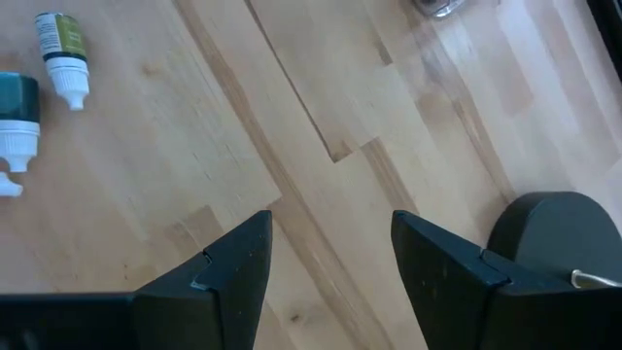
What's nearer the camera in this picture, point column 502, row 196 or point column 156, row 226? Point column 156, row 226
Could you figure out which of point column 408, row 101 and point column 208, row 26 is farther away? Point column 408, row 101
how far away is point column 360, row 55 from point column 141, row 39
No need to be exact. Around 149 millimeters
